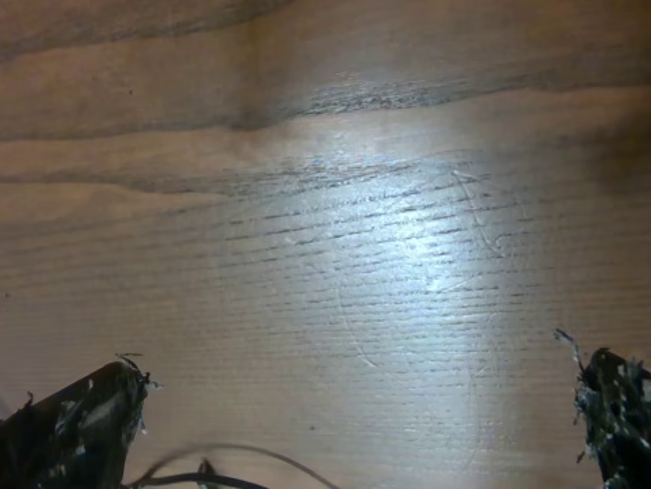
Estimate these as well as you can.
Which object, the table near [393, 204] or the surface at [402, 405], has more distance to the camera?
The surface at [402, 405]

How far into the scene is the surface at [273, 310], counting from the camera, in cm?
~16.5 centimetres

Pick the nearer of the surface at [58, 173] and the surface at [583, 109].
The surface at [583, 109]

